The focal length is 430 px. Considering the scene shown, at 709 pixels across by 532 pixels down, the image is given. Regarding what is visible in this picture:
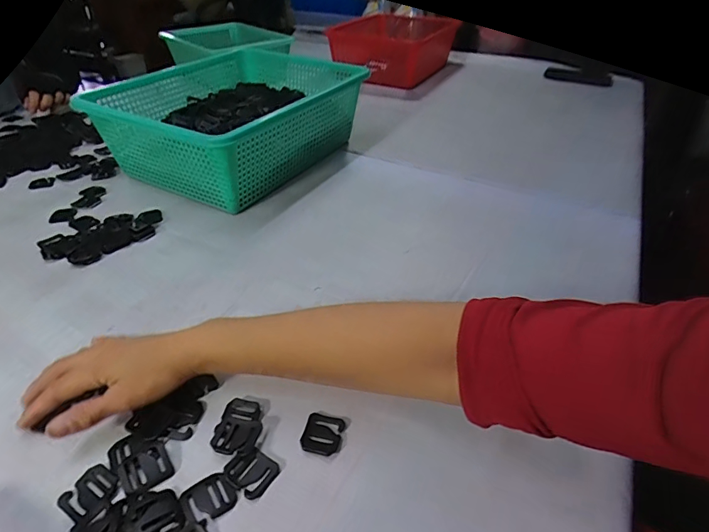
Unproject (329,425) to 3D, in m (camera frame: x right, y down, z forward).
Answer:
(-0.021, 0.130, 0.350)

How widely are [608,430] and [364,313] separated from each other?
0.163 m

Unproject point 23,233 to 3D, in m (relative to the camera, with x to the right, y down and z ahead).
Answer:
(-0.436, -0.043, 0.565)

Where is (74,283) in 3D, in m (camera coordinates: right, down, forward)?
(-0.318, 0.020, 0.487)

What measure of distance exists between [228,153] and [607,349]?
454 mm

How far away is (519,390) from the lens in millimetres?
254

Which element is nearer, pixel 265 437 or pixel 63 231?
pixel 265 437

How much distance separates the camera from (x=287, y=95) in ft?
2.764

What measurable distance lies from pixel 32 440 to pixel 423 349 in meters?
0.317

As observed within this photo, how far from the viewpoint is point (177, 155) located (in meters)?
0.573

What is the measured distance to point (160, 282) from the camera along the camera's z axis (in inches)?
19.41

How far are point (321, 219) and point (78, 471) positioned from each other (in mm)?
385

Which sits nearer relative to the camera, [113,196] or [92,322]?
[92,322]

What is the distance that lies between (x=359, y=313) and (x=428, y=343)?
0.178 ft

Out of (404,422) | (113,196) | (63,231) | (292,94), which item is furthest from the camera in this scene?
(292,94)

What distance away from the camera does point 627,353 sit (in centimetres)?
21.3

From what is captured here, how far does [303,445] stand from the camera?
0.335 m

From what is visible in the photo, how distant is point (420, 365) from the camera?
11.76 inches

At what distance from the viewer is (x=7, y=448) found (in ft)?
1.108

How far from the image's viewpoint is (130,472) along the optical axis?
316 mm

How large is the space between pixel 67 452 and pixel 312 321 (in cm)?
21.5

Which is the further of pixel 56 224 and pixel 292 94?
pixel 292 94

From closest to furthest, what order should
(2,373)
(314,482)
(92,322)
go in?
(314,482) < (2,373) < (92,322)
